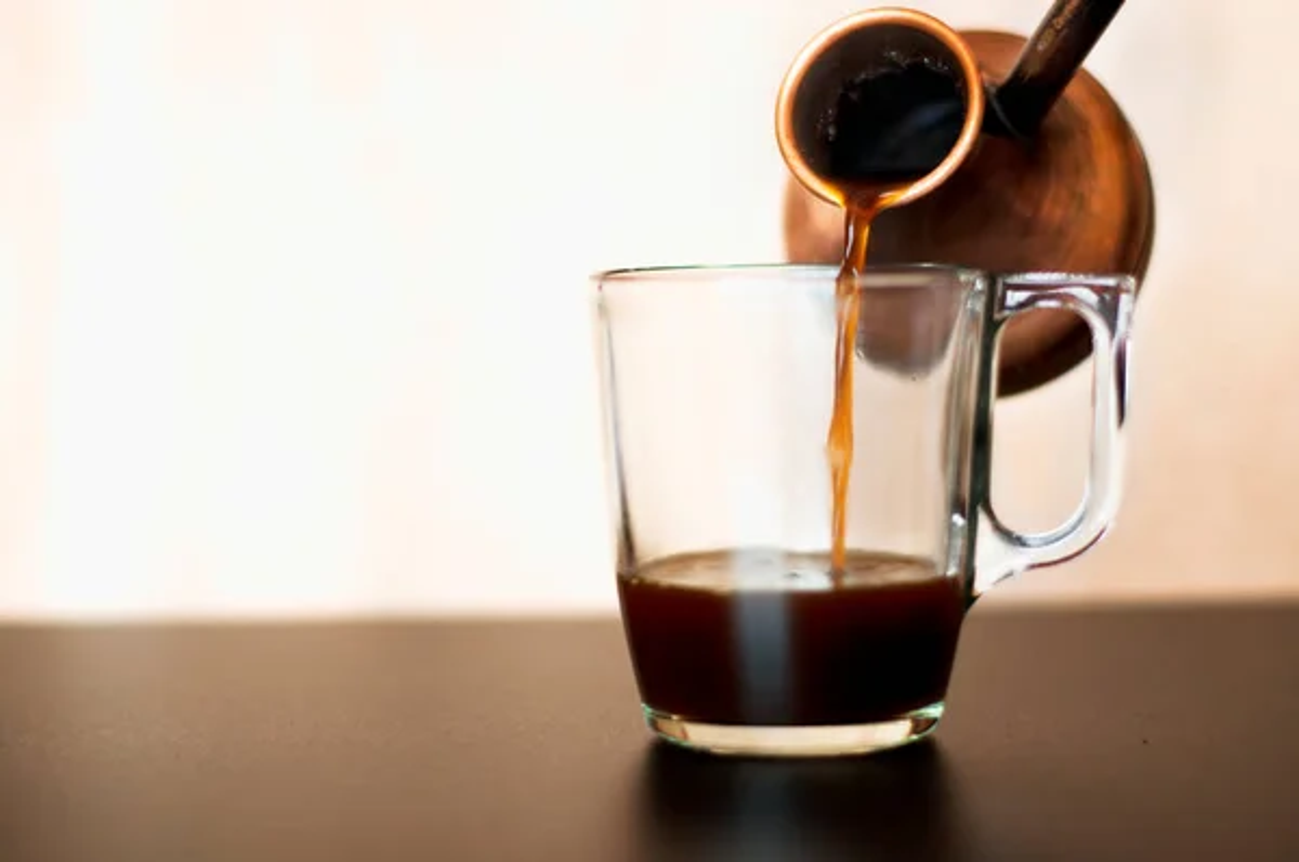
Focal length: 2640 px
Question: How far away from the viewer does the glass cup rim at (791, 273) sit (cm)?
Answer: The depth is 52.5 cm.

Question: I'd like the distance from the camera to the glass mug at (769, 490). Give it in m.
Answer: Estimated at 0.530 m.

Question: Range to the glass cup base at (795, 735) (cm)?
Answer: The glass cup base at (795, 735) sits about 52.9 cm away.

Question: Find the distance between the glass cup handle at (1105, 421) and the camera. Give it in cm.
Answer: Roughly 55.8 cm.

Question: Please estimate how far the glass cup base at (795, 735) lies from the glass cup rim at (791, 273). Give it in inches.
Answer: The distance is about 3.6 in.

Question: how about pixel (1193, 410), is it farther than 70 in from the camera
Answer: No.

